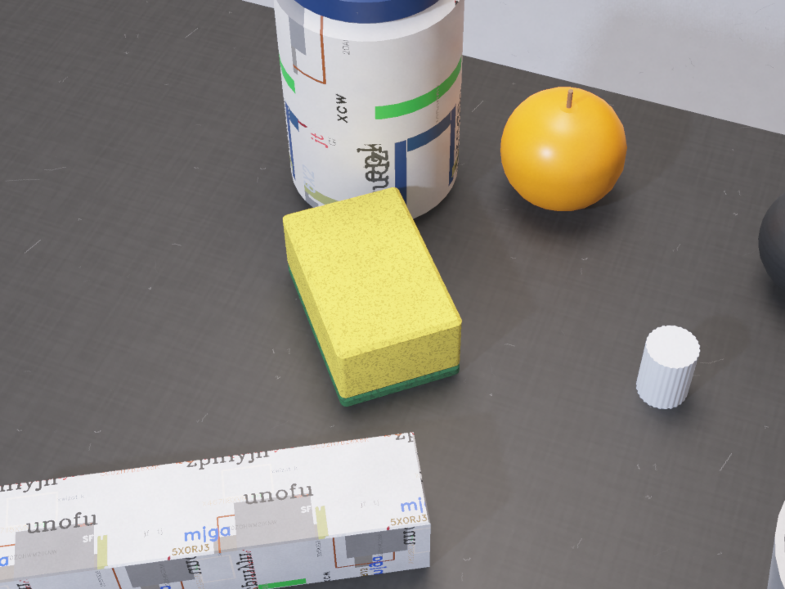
Seen from the camera, the cap at [667, 366] lies at a depth of fifty-six centimetres.
The nearer to the camera, of the sponge at [372, 296] and the spot at pixel [280, 112], is the sponge at [372, 296].
From the camera's viewpoint, the closer of the spot at pixel [418, 102] and the spot at pixel [373, 509] is the spot at pixel [373, 509].
Between the spot at pixel [303, 583] and the spot at pixel [259, 245], the greater distance from the camera belongs to the spot at pixel [259, 245].
By my estimate, the spot at pixel [676, 429] is fifty-seven centimetres from the camera.
The camera depth at the spot at pixel [424, 274] is fifty-eight centimetres.
The straight-line distance between the spot at pixel [303, 583] and the cap at [667, 366] is eighteen centimetres.
